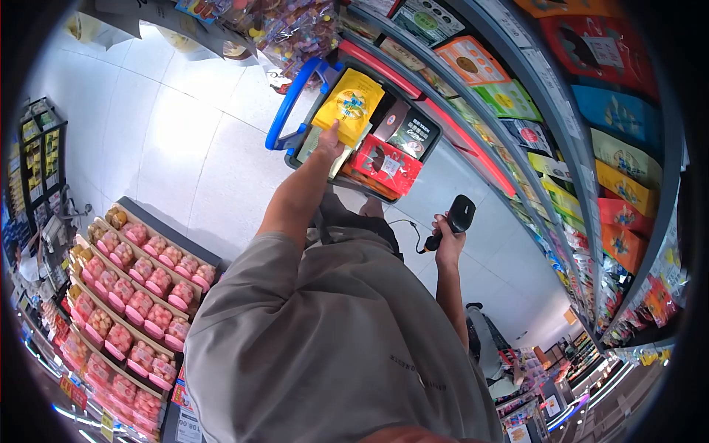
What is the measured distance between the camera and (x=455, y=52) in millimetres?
349

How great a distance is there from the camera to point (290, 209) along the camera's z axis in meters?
0.382

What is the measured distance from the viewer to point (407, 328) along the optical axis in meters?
0.276

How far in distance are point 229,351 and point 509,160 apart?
3.643ft

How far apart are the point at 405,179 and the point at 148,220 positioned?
1.864 meters

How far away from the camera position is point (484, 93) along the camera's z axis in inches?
17.76

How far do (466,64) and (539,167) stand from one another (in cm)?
45.0

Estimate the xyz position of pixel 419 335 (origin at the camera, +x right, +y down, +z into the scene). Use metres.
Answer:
(0.096, 0.153, 0.268)

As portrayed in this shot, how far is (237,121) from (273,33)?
1.055 metres

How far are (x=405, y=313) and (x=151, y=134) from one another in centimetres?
171.9

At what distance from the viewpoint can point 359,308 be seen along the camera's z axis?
0.263 meters

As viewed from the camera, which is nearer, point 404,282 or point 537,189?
point 404,282

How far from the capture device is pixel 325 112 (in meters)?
0.599

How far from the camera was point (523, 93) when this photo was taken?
1.030 ft

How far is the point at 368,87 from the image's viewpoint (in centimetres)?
58.9

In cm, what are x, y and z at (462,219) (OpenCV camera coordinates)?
(26.5, -0.5, 48.3)

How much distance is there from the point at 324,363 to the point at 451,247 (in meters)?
0.401

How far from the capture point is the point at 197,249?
146.6 centimetres

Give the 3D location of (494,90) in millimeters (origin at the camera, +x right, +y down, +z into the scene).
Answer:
(351, -319, 393)
